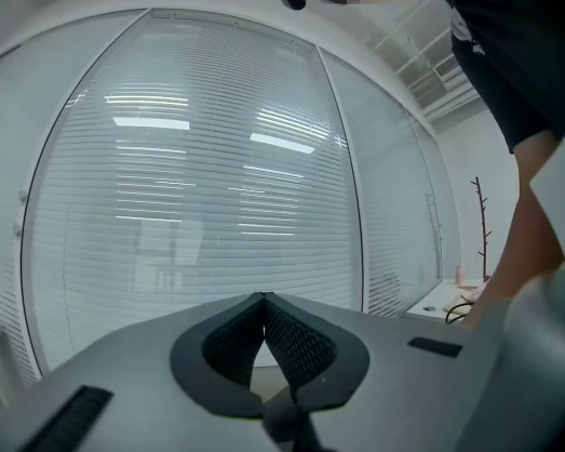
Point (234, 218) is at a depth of 0.41 m.
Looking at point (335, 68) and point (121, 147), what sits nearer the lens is point (121, 147).
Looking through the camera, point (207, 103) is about 0.40 m away.
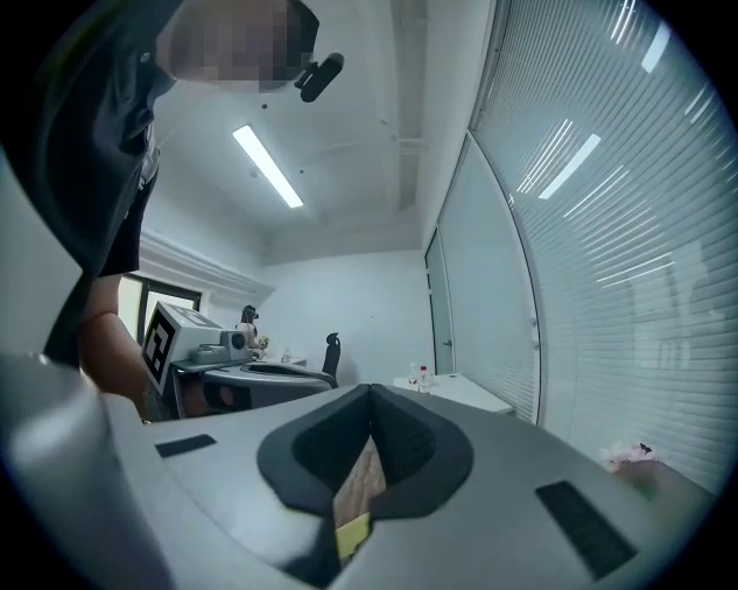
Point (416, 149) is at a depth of 1.91 m.
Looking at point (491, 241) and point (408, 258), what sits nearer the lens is point (491, 241).
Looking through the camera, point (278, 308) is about 3.02 m away.
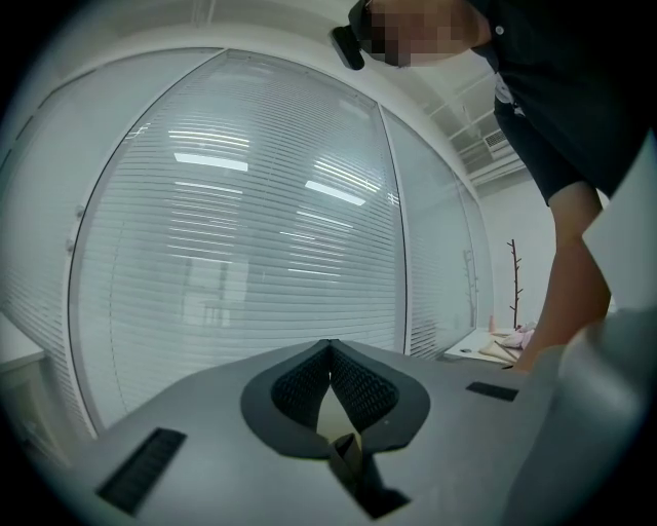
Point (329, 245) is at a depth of 0.46 m.
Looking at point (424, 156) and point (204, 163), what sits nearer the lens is point (204, 163).
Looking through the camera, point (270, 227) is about 0.38 m away.
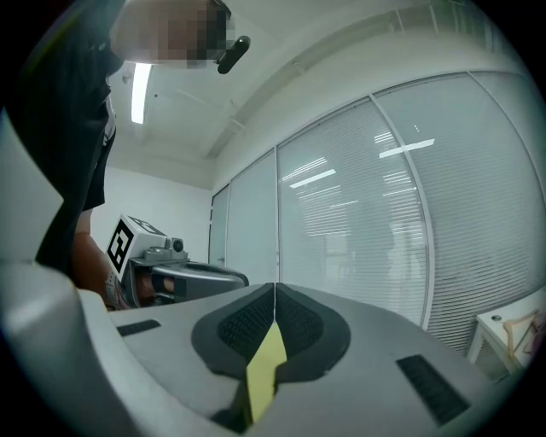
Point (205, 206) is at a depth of 2.67 m.
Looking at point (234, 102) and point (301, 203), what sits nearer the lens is point (301, 203).
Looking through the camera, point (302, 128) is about 1.16 m away.
